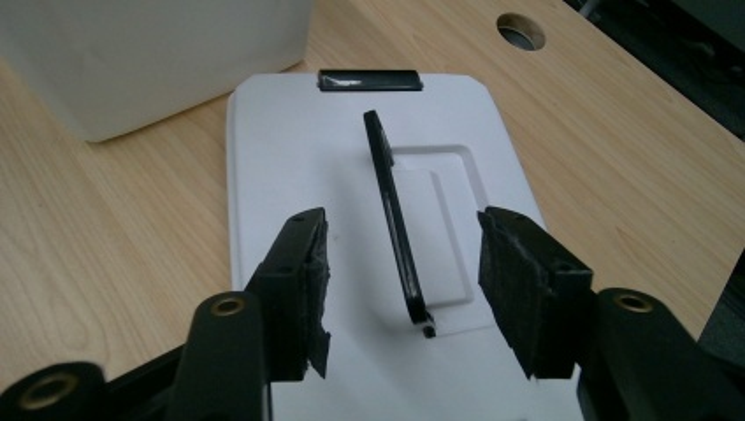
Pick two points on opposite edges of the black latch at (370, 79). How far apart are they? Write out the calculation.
Actual size ≈ 6.8 cm
Edge pixels: (318, 79), (419, 79)
Size in the image = 419 - 318 = 101 px
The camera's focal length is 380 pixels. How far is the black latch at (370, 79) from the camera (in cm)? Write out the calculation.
Distance from the camera = focal length · actual size / size in the image = 380 · 6.8 / 101 = 25.6 cm
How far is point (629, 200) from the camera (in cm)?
28.9
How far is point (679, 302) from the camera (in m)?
0.259
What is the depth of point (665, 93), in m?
0.359
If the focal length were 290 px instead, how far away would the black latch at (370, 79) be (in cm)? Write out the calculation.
Distance from the camera = focal length · actual size / size in the image = 290 · 6.8 / 101 = 19.5 cm
